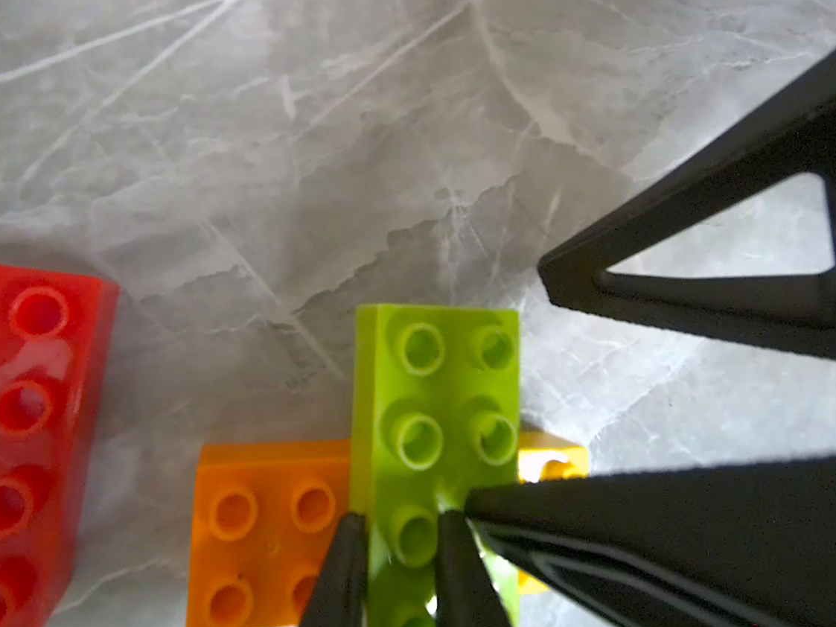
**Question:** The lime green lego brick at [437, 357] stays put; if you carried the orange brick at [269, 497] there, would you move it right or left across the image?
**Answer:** Right.

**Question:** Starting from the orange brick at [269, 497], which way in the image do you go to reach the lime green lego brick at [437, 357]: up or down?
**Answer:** Up.

